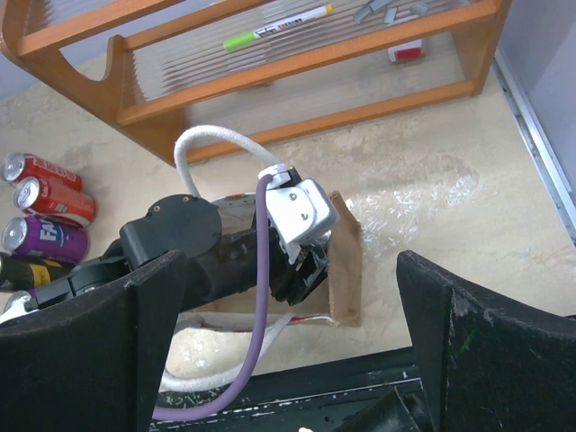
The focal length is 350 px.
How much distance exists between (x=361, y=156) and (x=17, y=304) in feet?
1.44

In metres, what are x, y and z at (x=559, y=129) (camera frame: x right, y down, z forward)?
(0.356, -0.123, 0.468)

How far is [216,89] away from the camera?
1.433 feet

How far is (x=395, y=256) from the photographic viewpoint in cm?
47.7

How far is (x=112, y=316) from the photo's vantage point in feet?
0.29

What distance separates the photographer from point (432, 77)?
526mm

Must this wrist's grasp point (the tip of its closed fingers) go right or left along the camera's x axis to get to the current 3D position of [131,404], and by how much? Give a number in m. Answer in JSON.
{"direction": "left", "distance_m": 0.045}

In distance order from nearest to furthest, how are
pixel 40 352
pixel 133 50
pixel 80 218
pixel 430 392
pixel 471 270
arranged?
pixel 40 352, pixel 430 392, pixel 471 270, pixel 133 50, pixel 80 218

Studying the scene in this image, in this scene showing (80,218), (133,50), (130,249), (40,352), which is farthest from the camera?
(80,218)

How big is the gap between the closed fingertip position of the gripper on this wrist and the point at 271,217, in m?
0.15

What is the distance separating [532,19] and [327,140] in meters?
0.32

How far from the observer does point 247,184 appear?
575mm

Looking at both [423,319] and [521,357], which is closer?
[521,357]

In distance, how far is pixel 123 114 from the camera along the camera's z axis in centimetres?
47.1

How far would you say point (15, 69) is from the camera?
775mm

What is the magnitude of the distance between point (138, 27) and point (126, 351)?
71.9 centimetres

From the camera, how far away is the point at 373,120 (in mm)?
537

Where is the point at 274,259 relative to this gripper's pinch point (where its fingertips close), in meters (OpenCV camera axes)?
(-0.017, 0.021, 0.182)

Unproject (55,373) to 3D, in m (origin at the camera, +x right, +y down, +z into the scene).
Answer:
(-0.046, 0.030, 0.068)

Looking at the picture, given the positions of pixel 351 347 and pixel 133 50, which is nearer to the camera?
pixel 351 347

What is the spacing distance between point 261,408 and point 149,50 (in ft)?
1.71

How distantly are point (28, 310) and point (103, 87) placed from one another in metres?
0.32

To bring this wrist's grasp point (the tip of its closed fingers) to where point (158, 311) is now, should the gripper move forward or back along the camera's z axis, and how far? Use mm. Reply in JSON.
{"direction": "back", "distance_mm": 31}

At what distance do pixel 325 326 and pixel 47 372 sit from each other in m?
0.44

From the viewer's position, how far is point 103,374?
8.5cm

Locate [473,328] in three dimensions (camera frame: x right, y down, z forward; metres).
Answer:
(0.044, 0.026, 0.086)

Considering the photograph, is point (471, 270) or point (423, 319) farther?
point (471, 270)
